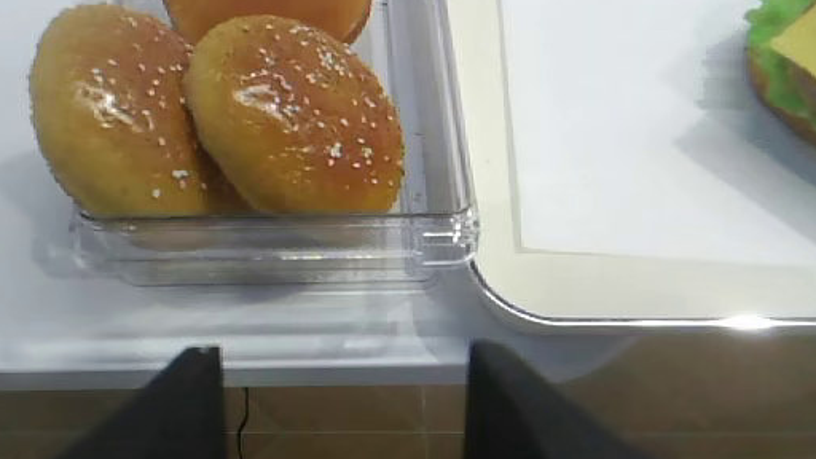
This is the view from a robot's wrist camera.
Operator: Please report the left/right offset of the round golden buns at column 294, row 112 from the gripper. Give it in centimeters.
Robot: Just about 1.4 centimeters left.
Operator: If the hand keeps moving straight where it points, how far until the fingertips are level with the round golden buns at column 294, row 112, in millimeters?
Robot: About 160 millimeters, forward only.
